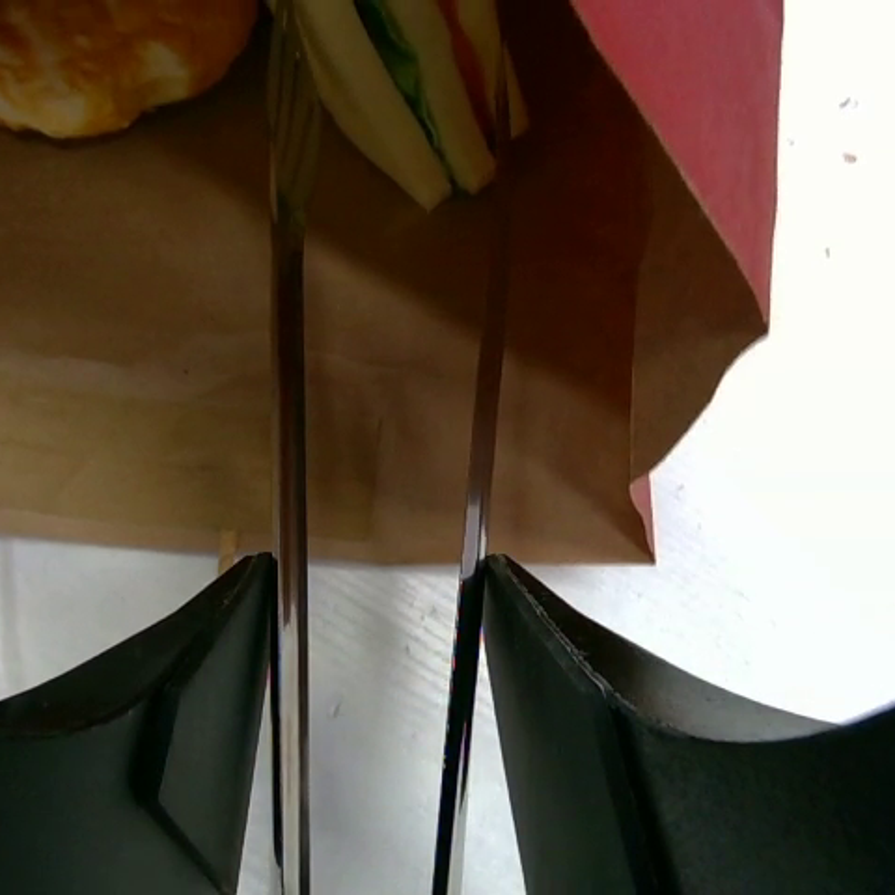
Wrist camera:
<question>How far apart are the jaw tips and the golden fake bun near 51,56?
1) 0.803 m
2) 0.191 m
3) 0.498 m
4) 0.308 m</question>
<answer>2</answer>
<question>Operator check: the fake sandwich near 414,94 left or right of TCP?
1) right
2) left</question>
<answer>1</answer>
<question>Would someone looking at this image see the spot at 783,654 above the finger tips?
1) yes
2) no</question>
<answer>2</answer>
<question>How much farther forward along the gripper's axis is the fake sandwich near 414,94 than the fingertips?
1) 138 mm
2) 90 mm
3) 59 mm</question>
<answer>1</answer>
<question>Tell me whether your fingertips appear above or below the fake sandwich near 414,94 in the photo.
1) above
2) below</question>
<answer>2</answer>
